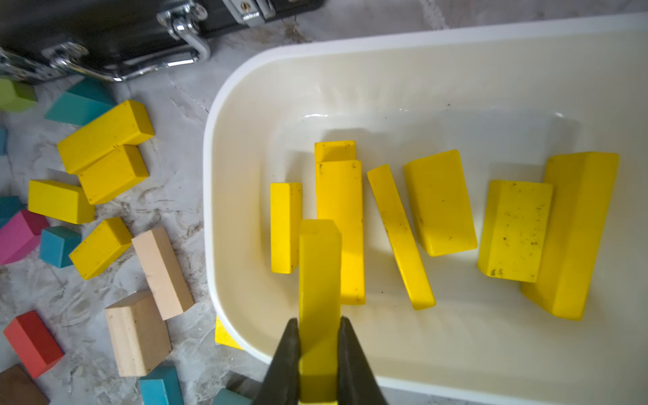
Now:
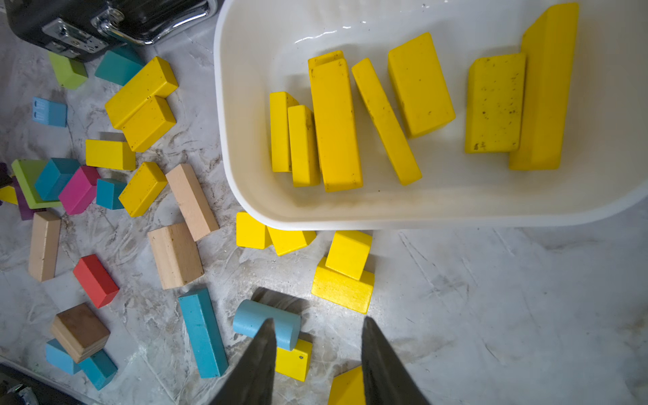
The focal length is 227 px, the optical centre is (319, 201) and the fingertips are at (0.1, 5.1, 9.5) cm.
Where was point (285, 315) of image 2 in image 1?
out of view
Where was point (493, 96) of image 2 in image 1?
[516, 223]
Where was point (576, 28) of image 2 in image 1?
[614, 180]
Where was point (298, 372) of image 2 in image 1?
out of view
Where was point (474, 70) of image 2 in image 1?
[498, 191]
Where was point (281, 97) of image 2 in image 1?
[284, 189]
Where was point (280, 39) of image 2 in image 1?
[284, 112]
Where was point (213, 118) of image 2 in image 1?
[196, 180]
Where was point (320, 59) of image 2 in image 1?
[330, 148]
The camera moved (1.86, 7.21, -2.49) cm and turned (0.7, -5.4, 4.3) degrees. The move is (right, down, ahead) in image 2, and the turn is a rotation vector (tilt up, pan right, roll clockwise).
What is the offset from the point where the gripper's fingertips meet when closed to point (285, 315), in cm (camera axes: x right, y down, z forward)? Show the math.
Same point in image 1: out of view, so can't triangulate
Depth ≈ 21.7 cm
Right of the camera ≈ -3.3 cm
Down from the camera ≈ 10.2 cm
From the fingertips = (right, down, depth) − fingertips = (-3.3, 10.2, 21.7) − (0.1, 5.1, 9.5) = (-3.4, 5.1, 12.2) cm
Is that point where the fingertips would close? no
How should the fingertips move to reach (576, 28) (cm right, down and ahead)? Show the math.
Same point in image 1: (614, 180)
Lens distortion: small, but non-square pixels can throw off triangulation
Depth ≈ 13.1 cm
Right of the camera ≈ 14.9 cm
Down from the camera ≈ -9.3 cm
From the fingertips = (right, down, depth) − fingertips = (14.9, -9.3, 13.1) − (0.1, 5.1, 9.5) = (14.8, -14.4, 3.6) cm
Is that point where the fingertips would close? no
